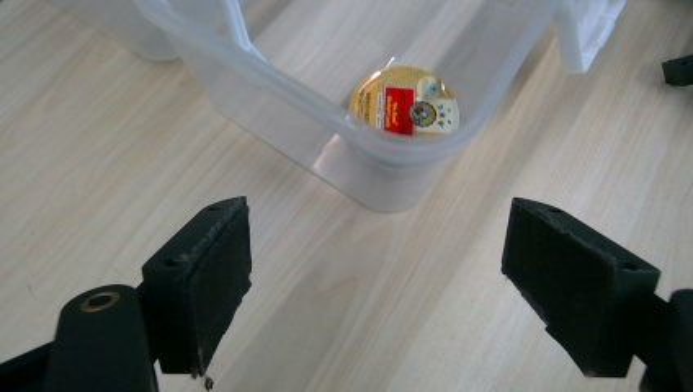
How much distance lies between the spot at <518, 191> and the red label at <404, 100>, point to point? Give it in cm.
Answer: 9.7 cm
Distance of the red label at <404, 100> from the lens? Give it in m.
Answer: 0.225 m
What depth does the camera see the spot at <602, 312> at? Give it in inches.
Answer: 2.7 in
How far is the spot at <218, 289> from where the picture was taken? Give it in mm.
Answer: 77 mm
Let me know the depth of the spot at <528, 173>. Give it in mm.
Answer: 240 mm
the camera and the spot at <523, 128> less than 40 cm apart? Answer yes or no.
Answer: yes
